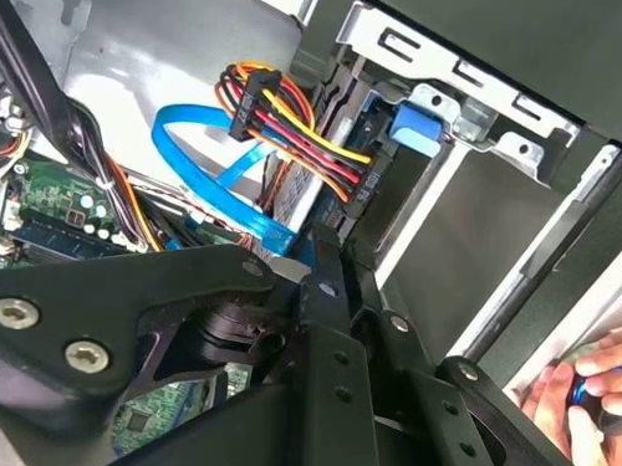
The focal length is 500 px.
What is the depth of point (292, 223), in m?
0.19
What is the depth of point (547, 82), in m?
0.14
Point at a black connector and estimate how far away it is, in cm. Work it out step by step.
Pixel: (261, 81)
Edge pixels: (242, 140), (267, 71)
Span in pixels = √((267 - 242)² + (140 - 71)²) = 73 px
Real span ≈ 2.4 cm
Distance from the camera = focal length × real span / span in pixels = 500 × 2.4 / 73 = 16.4 cm
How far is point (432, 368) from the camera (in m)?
0.11
